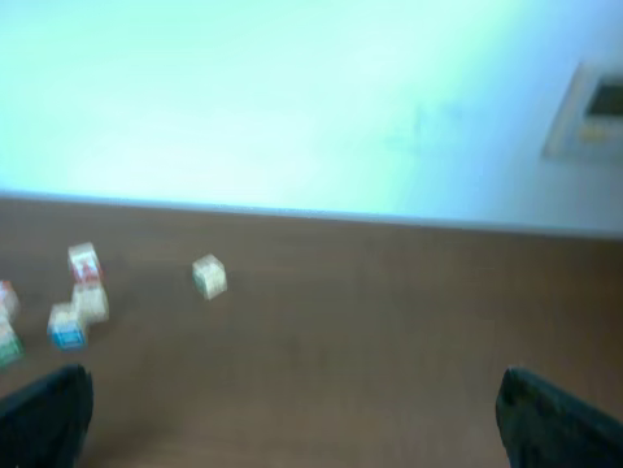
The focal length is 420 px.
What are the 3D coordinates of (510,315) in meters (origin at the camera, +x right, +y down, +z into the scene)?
(0.258, 0.105, 0.557)

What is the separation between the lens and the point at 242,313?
1.721 ft

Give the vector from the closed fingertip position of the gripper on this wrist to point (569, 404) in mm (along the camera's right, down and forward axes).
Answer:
(50, -5, -19)

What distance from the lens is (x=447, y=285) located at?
0.595 metres

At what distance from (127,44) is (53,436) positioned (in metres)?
0.586

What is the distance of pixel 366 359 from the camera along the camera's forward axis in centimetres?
48.4

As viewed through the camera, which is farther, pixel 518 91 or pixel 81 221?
pixel 81 221

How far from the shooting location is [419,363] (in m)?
0.487

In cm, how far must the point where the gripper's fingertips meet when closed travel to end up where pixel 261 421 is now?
35.7

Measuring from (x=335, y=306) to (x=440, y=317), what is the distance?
134 mm

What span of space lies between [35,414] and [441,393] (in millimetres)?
451

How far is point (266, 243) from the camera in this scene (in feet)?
2.090

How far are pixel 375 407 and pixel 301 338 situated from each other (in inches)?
4.49

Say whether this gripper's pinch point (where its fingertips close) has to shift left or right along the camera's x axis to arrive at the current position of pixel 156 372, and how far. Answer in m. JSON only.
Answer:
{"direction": "left", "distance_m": 0.164}

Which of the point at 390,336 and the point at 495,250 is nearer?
the point at 390,336

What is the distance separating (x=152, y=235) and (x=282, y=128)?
25.5 cm

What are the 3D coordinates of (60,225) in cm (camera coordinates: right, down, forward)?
(-39.2, -1.3, 63.6)

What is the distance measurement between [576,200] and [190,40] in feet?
2.041

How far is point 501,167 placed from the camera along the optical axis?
642 millimetres

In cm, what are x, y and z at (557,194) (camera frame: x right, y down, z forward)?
(38.1, -6.1, 66.8)

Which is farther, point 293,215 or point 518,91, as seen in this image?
point 293,215

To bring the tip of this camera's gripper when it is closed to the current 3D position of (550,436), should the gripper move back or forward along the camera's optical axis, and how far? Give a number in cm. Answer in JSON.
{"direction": "back", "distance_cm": 1.7}

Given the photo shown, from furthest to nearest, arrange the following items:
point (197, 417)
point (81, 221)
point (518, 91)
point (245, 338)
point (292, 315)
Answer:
point (81, 221) > point (518, 91) > point (292, 315) > point (245, 338) > point (197, 417)

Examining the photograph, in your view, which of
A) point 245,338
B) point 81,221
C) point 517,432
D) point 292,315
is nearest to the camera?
point 517,432

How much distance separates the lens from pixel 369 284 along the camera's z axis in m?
0.583

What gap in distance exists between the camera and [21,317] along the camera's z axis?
492 millimetres

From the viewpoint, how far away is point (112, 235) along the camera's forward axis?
2.051ft
